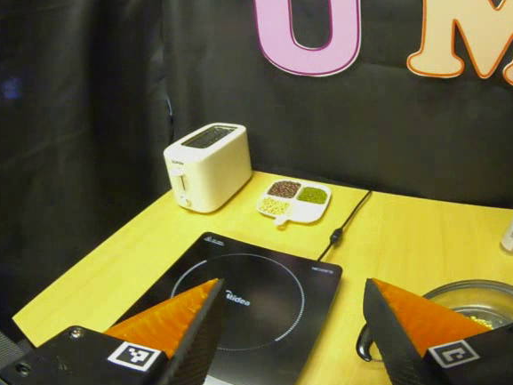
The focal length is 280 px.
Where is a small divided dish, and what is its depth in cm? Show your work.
Position in the image: (294, 199)
Endpoints: (257, 202), (328, 202)
Span in the image = 328 - 257 = 71 px
Actual span ~ 15.2 cm
Depth = focal length * actual span / span in the image = 280 * 15.2 / 71 = 59.9 cm
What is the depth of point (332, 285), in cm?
35.9
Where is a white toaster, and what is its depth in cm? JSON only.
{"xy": [207, 155], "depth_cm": 53.2}
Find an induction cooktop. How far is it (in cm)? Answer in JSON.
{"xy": [278, 286], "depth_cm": 35.8}
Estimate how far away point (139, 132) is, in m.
0.722
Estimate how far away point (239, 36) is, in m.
0.599
